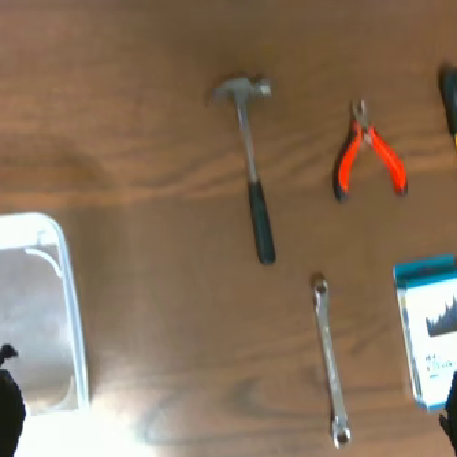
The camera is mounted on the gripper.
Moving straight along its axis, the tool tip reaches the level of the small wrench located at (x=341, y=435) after 25 centimetres.
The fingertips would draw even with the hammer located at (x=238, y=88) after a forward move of 39 centimetres.
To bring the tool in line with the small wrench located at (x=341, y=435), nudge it right.
